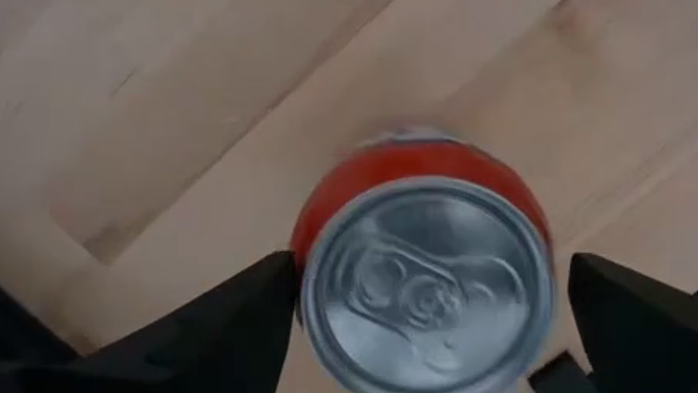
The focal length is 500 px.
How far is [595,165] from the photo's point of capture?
22.5 centimetres

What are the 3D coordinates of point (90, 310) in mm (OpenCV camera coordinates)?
(-125, 55, 255)

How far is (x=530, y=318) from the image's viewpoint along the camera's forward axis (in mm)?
96

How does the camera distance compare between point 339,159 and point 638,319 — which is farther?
point 339,159

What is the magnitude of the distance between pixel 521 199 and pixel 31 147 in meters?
0.225

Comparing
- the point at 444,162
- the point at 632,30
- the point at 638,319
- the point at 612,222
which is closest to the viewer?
the point at 638,319

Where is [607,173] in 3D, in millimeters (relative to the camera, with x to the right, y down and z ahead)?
(123, -11, 225)

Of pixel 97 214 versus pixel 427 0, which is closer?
pixel 427 0

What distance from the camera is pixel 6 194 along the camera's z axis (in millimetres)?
242

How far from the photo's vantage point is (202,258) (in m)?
0.245

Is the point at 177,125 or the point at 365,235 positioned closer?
the point at 365,235

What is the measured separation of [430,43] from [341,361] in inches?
6.20

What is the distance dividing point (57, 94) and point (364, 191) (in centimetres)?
19.2

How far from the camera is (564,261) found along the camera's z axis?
0.777 feet

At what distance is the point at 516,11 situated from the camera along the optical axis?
0.210 meters

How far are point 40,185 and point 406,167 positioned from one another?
206 mm

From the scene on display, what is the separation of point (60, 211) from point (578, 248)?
9.68 inches

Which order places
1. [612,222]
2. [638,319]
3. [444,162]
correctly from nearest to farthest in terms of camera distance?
[638,319], [444,162], [612,222]

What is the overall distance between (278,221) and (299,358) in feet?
0.239

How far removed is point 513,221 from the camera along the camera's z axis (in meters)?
0.094

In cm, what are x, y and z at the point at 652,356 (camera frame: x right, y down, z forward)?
(4.9, 2.6, 7.5)

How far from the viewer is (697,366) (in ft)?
0.217

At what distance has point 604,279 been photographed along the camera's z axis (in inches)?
3.47
